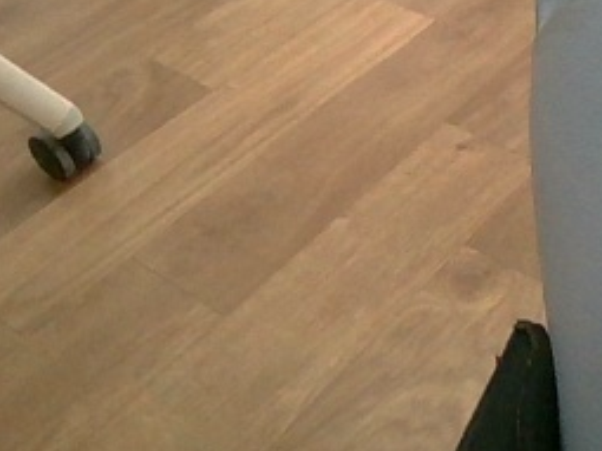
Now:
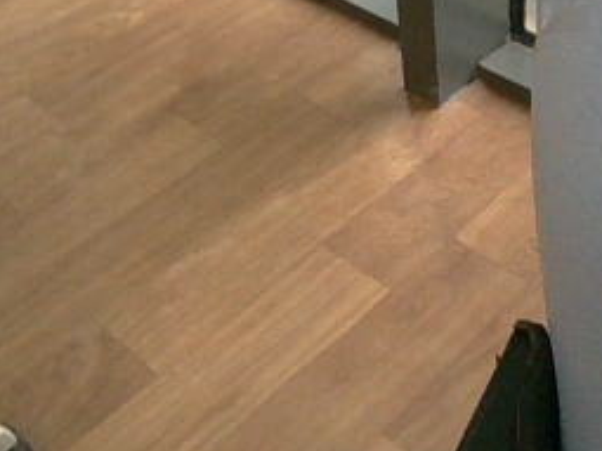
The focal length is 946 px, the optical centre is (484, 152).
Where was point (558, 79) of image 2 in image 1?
moved
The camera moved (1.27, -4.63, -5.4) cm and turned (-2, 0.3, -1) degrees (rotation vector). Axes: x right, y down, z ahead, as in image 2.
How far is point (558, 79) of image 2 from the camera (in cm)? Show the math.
Same point in image 1: it moved, so can't triangulate
Depth ≈ 9.0 cm
